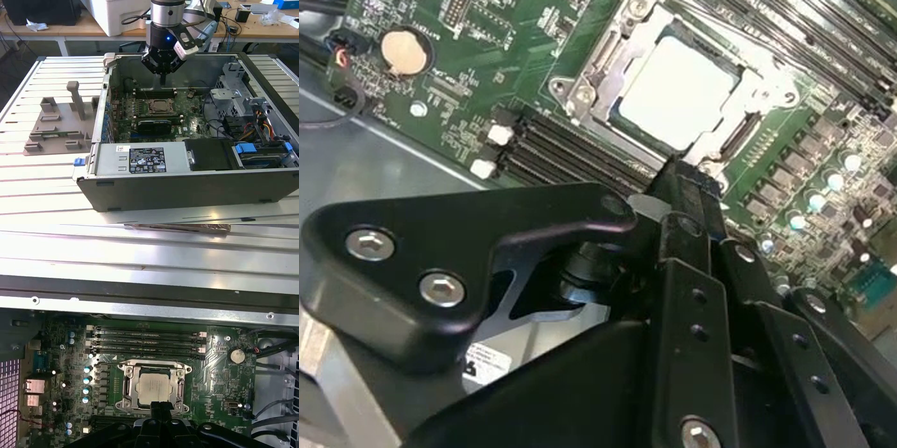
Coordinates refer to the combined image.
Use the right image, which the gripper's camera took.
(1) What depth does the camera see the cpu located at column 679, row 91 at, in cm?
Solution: approx. 23.5 cm
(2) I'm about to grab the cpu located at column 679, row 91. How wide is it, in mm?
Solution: approx. 44 mm
